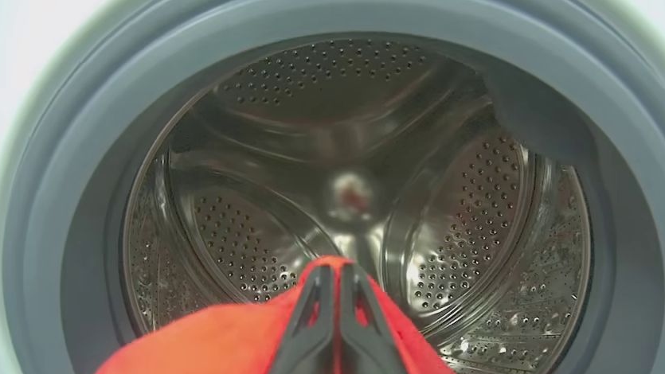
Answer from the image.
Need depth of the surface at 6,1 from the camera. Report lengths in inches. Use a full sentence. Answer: From where the picture was taken, the surface at 6,1 is about 6.4 inches away.
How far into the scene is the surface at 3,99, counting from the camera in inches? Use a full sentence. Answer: The camera is separated from the surface at 3,99 by 6.8 inches.
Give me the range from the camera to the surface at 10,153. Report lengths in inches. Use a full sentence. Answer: From the viewpoint of this photo, the surface at 10,153 is 7.0 inches away.
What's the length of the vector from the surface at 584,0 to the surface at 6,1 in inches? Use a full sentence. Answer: The Euclidean distance from the surface at 584,0 to the surface at 6,1 measures 8.9 inches.
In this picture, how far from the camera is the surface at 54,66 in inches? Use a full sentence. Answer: The estimated depth of the surface at 54,66 from the camera is 6.6 inches.
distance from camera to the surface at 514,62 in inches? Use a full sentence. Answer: The distance between the lens and the surface at 514,62 is 6.0 inches.
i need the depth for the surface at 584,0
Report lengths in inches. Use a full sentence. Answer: The surface at 584,0 appears at a camera distance of 5.9 inches.
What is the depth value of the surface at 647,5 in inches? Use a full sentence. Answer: The surface at 647,5 appears at a camera distance of 5.8 inches.
